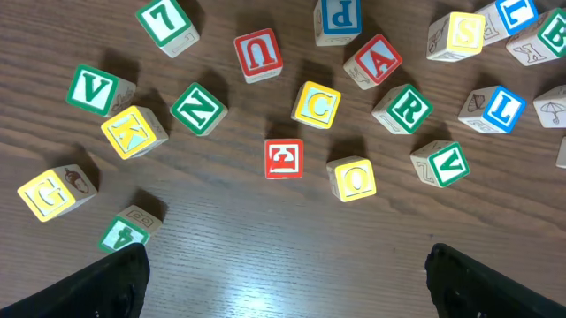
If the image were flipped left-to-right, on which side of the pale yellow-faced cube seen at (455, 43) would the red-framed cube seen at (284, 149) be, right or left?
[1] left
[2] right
2
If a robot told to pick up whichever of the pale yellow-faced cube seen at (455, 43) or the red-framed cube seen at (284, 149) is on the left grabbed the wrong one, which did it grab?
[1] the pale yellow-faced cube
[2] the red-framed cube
1
